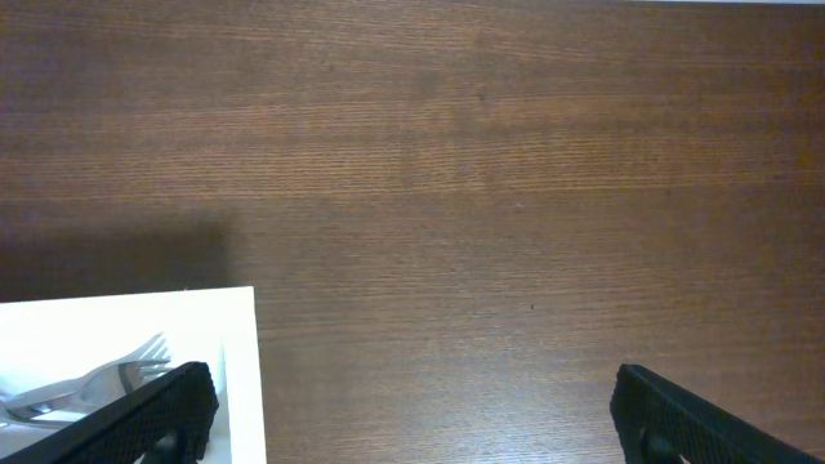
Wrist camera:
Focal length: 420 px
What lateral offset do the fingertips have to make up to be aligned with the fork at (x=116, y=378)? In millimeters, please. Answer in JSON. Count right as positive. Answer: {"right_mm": -191}
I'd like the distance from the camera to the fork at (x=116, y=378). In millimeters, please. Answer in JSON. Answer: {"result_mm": 270}
